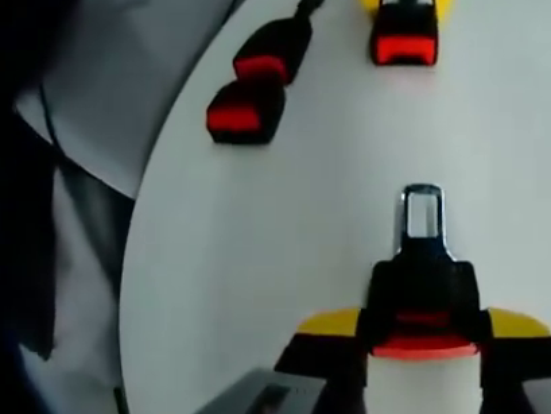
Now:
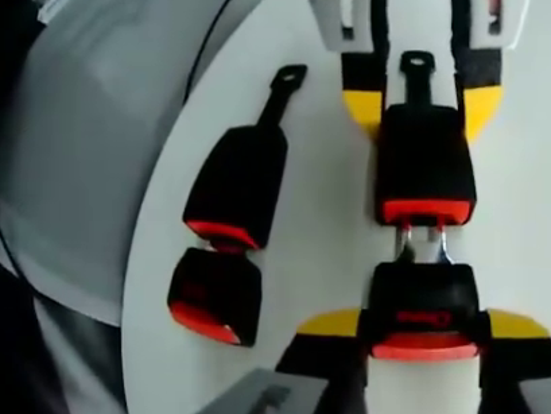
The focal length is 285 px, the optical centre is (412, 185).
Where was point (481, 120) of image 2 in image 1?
[445, 1]
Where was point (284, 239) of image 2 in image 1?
[306, 81]
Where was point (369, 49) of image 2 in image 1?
out of view
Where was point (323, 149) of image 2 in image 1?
[338, 34]
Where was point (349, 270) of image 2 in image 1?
[354, 93]
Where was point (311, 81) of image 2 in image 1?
[328, 3]
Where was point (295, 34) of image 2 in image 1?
out of view
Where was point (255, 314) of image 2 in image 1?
[277, 119]
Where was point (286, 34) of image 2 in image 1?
out of view
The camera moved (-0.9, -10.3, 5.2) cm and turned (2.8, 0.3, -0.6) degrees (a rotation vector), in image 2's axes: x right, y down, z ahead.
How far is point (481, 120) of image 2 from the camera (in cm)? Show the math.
Same point in image 1: (445, 1)
Lens distortion: too large to triangulate
Depth ≈ 15.4 cm
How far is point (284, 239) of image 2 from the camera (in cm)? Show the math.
Same point in image 1: (306, 81)
Lens distortion: too large to triangulate
Depth ≈ 15.0 cm
